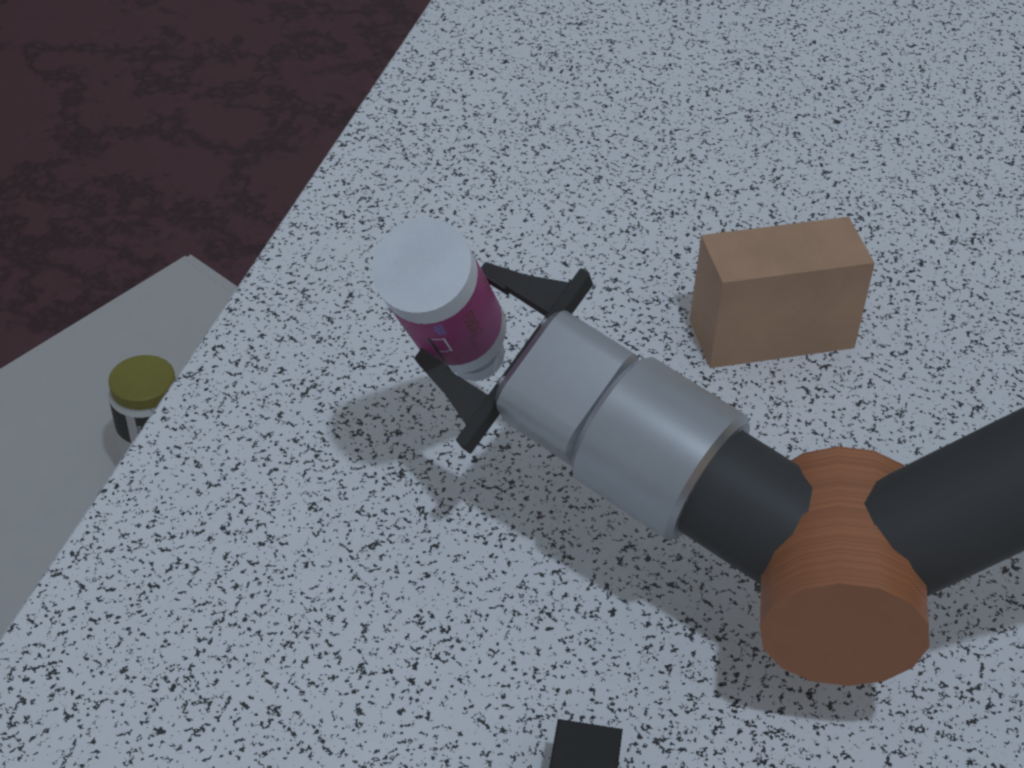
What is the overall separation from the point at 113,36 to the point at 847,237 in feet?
7.086

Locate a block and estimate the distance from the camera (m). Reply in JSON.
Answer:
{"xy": [780, 291], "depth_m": 0.891}

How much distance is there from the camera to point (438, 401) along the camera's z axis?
2.953 feet

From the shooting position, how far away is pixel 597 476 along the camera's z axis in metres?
0.743

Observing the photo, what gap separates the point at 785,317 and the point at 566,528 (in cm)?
18.0

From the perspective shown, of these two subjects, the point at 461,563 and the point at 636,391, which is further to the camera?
the point at 461,563

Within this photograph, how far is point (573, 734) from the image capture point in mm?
718

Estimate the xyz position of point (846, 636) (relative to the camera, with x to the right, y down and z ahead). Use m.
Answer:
(0.143, 0.108, 0.700)

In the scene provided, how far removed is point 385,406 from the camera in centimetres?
89.7

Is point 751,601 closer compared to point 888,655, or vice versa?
point 888,655

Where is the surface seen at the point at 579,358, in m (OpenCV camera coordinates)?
(0.031, -0.012, 0.755)

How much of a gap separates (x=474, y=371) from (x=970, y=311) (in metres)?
0.315

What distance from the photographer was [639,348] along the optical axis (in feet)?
3.062

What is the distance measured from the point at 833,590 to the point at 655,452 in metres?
0.100

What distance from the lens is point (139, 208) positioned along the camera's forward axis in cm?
248.9

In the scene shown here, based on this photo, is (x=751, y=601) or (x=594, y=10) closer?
(x=751, y=601)

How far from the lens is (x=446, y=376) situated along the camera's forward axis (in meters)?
0.783

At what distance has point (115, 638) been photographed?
2.572 feet
